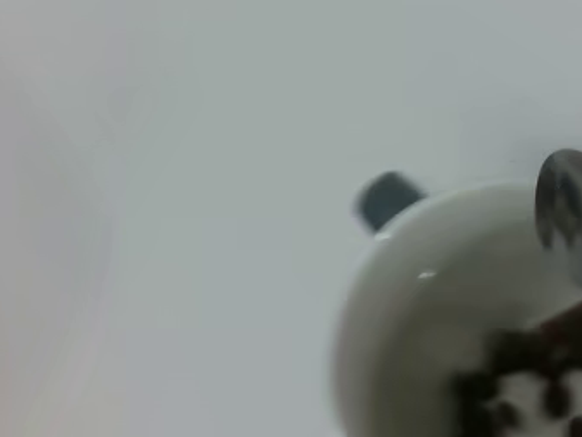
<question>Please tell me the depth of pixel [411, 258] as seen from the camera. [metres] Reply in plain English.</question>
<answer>From the lens, pixel [411, 258] is about 0.26 metres away.</answer>
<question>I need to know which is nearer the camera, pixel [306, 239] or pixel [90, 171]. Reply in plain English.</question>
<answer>Measured from the camera, the closer of pixel [306, 239] and pixel [90, 171] is pixel [306, 239].</answer>
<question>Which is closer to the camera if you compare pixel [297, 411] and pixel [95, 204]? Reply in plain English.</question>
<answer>Between pixel [95, 204] and pixel [297, 411], the nearer to the camera turns out to be pixel [297, 411].</answer>
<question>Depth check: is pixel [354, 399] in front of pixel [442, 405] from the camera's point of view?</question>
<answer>Yep</answer>
